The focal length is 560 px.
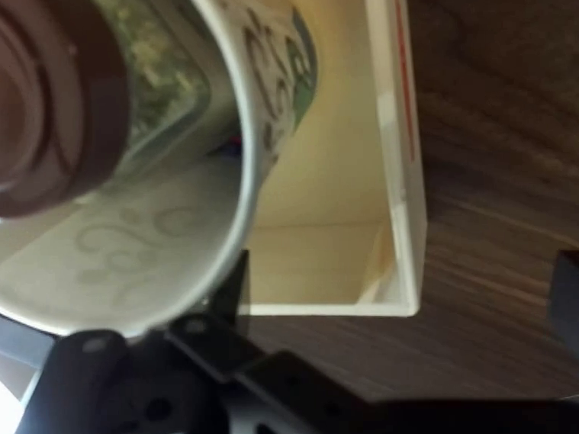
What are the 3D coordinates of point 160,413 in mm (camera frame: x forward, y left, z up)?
(112, 26, -39)

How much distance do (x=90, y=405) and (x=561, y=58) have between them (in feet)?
0.57

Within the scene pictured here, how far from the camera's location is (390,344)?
251 millimetres

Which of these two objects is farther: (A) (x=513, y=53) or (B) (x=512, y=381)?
(B) (x=512, y=381)

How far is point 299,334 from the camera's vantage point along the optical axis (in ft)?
0.86

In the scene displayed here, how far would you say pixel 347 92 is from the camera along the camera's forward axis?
8.06 inches

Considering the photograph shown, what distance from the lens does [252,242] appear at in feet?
0.75

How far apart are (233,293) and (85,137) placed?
0.163 ft

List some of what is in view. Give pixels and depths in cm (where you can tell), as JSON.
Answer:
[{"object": "patterned paper cup", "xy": [168, 238]}, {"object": "wooden box bowl", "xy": [336, 195], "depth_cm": 22.3}]

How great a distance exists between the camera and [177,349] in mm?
111

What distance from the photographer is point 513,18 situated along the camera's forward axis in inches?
7.22

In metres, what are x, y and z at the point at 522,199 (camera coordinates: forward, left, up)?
(0.208, -0.087, 0.007)

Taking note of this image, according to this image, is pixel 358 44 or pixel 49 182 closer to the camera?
pixel 49 182

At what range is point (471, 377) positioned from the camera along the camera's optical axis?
24.8 cm

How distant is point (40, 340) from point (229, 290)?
0.699 ft

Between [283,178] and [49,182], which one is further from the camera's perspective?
[283,178]

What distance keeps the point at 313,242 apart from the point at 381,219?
29 mm

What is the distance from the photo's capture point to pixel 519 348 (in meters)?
0.24
